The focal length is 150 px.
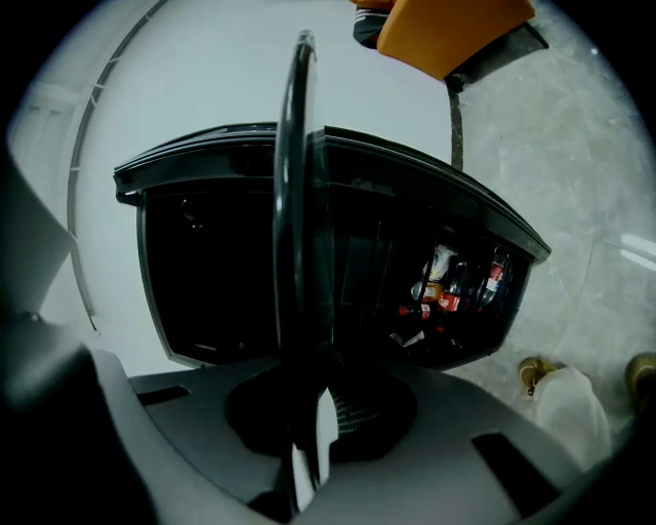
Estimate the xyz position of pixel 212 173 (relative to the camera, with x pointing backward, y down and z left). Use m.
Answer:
(-0.131, -0.099, 0.126)

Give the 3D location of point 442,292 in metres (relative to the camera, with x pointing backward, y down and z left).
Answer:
(-0.416, 0.088, -0.355)

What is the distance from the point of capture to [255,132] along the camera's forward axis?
0.361 ft

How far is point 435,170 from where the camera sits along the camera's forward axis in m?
0.13

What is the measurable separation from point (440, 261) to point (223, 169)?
56.2cm

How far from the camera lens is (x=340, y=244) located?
49.8 cm

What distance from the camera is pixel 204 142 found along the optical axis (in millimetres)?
106

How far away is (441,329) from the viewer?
410 mm

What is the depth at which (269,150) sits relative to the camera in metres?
0.12

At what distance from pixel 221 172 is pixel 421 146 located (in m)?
0.58

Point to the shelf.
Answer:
(300, 204)

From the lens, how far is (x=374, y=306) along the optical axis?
0.56 m

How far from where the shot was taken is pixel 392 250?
0.51 meters
